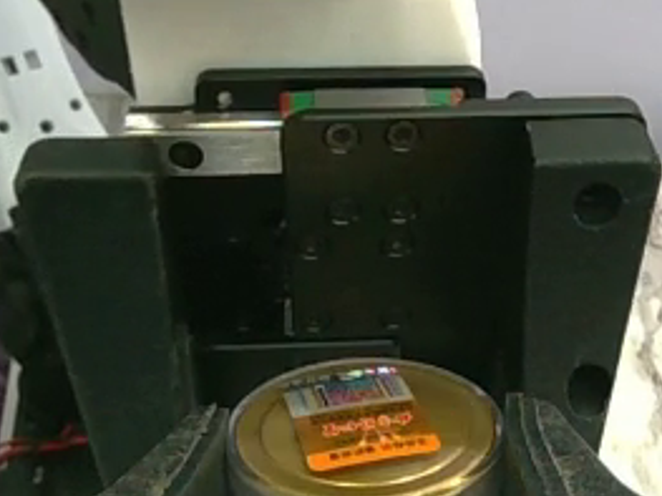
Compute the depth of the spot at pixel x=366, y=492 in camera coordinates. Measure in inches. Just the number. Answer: 4.9
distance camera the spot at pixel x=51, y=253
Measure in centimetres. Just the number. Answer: 15.7
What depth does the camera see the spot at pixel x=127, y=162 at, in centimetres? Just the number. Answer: 15.5
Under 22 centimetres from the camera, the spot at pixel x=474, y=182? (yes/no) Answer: Yes.
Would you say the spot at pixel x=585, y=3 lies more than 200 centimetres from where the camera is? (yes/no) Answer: No.
